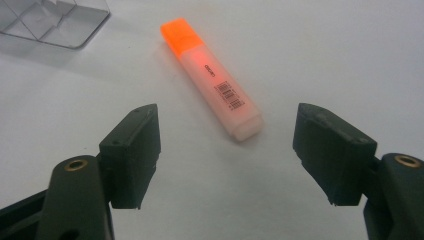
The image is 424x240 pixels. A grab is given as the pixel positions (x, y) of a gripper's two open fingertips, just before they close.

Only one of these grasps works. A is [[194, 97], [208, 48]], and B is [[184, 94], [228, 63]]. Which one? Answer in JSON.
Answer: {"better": "B", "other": "slips"}

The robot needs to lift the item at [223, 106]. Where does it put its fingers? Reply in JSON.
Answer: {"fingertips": [[178, 88], [231, 65]]}

